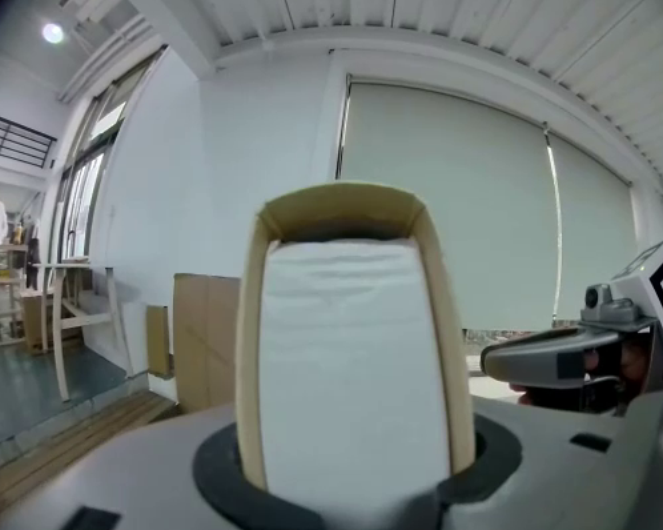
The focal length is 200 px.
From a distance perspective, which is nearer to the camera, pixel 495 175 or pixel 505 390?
pixel 505 390

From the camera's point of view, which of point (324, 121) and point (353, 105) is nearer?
point (324, 121)

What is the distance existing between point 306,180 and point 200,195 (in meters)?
0.722

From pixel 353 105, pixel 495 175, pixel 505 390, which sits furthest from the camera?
pixel 353 105

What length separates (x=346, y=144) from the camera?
51.53 inches

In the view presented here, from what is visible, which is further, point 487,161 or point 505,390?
point 487,161

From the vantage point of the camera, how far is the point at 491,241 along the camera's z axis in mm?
1105

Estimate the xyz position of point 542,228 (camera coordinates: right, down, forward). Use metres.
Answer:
(1.558, -0.341, 1.040)

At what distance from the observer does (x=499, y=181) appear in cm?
112.2

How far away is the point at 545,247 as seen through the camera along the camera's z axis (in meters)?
1.027

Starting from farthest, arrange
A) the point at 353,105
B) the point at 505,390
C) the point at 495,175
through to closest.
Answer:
the point at 353,105 > the point at 495,175 > the point at 505,390

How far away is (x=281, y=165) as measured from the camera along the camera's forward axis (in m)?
1.141

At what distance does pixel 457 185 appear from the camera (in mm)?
1170

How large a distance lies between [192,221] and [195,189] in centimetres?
22.0

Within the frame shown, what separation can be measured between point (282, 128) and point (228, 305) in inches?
44.01

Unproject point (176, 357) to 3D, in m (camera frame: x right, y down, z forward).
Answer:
(-1.067, 0.580, 1.117)

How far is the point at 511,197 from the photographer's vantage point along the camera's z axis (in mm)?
1100

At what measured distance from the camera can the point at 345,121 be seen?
1.325m

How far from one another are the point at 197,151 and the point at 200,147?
0.110 ft

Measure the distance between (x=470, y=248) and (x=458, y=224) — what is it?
0.578ft

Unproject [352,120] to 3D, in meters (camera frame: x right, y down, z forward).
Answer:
(0.121, -1.051, 1.320)

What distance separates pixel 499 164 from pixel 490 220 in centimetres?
48.1

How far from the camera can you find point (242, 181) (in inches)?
46.07
